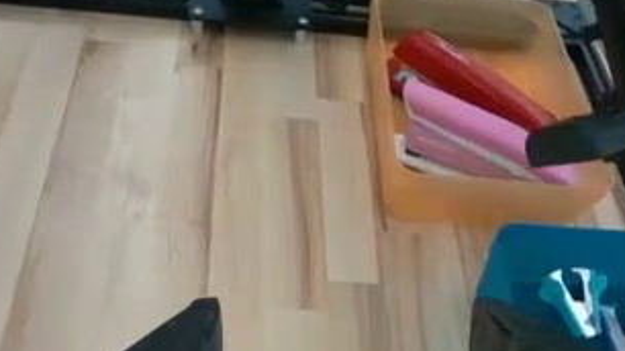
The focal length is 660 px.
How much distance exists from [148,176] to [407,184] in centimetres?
21.7

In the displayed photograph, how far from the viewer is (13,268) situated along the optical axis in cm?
48.2

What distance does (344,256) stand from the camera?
53.7 cm

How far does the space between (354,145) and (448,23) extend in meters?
0.19

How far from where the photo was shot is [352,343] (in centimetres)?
48.7

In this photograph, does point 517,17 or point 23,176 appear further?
point 517,17

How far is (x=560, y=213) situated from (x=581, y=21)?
0.31m

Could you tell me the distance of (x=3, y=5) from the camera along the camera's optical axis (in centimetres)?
67.2

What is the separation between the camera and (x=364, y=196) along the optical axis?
1.907 ft

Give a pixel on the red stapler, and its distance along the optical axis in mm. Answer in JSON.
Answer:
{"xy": [472, 72], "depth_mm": 621}

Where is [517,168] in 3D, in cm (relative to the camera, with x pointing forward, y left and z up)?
(56.0, -17.1, 0.5)

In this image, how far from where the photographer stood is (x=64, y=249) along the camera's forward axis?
0.50 metres

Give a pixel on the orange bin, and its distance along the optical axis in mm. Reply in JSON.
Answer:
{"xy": [462, 192], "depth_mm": 539}

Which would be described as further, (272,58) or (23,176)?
(272,58)

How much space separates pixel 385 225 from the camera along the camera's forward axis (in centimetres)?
56.4

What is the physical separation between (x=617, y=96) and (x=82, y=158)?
411 mm

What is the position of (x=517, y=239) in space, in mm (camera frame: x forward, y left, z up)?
(509, -156, -50)

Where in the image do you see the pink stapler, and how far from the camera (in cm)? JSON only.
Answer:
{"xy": [478, 141], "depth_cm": 56.0}

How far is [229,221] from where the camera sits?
54.2cm

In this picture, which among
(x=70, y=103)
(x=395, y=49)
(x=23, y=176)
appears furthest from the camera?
(x=395, y=49)
